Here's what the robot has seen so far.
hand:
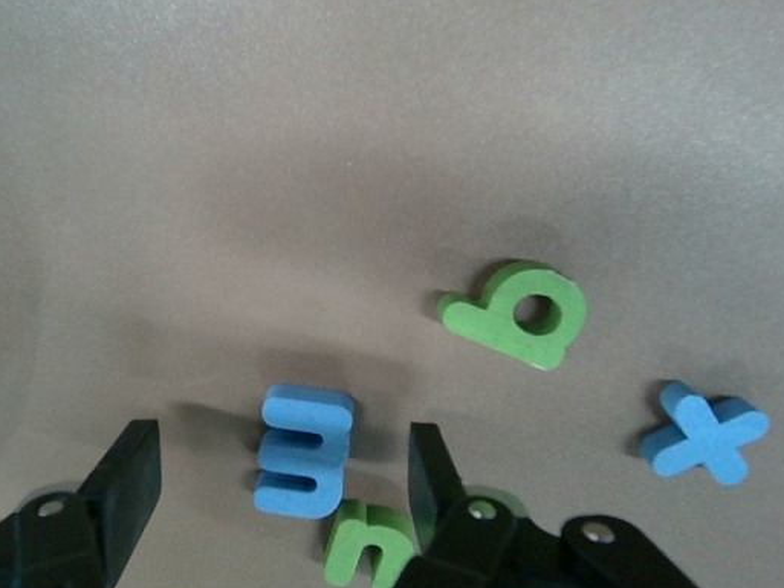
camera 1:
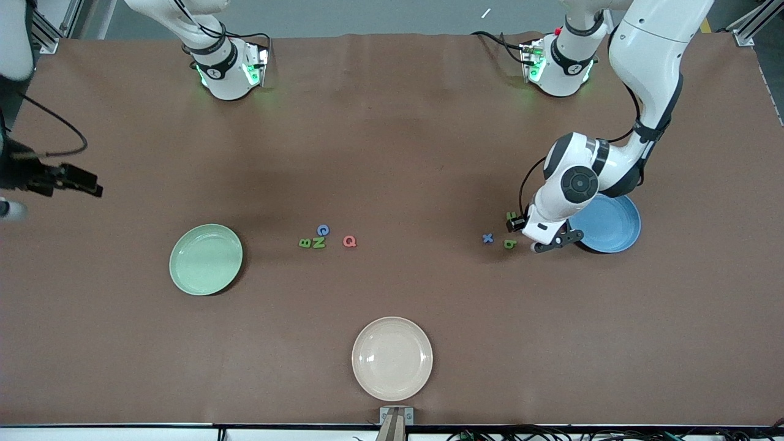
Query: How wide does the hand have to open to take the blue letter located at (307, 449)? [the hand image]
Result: 2.4 centimetres
